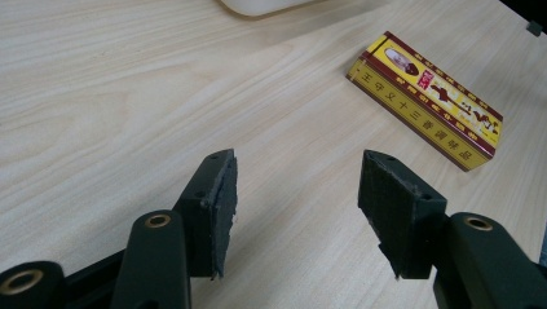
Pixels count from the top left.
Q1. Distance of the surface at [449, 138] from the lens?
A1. 20.4 centimeters from the camera.

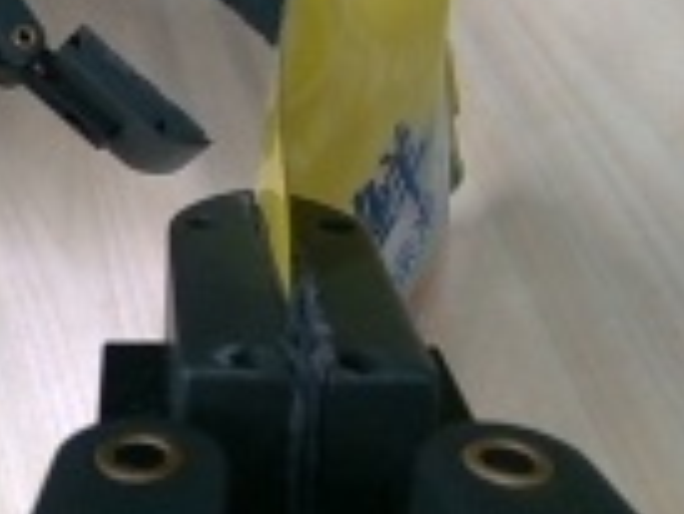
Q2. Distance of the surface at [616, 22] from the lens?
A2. 31.4 centimeters from the camera.

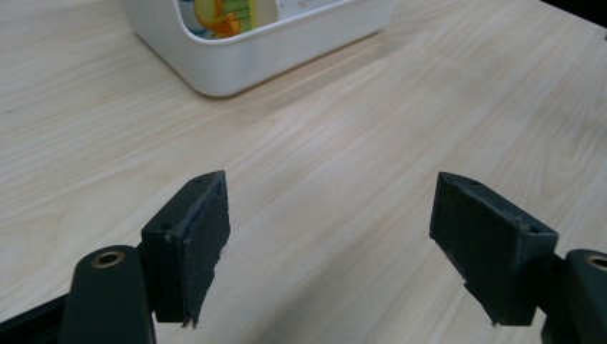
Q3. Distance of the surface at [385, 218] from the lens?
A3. 18.3 centimeters from the camera.

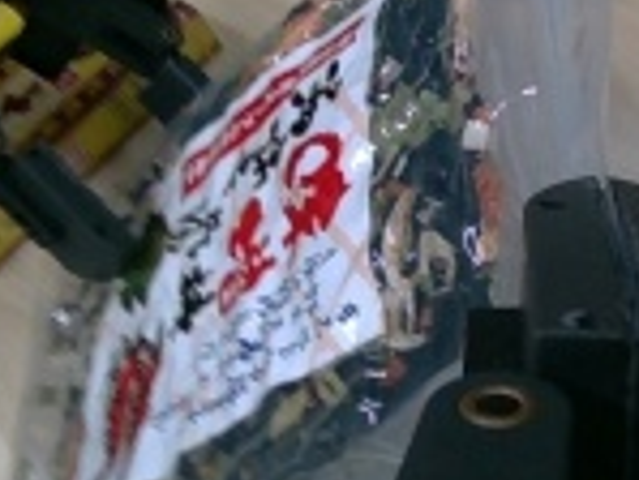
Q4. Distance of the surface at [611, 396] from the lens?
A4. 7.6 centimeters from the camera.

